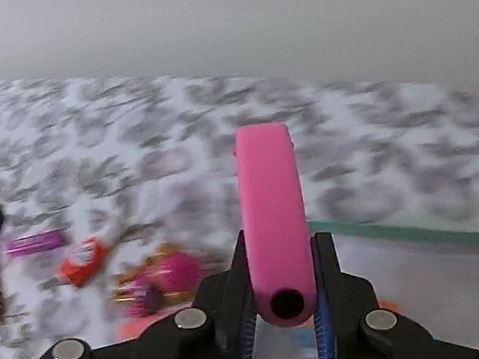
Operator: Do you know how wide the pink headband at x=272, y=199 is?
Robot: 0.016 m
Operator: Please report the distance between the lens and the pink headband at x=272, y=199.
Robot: 0.098 m
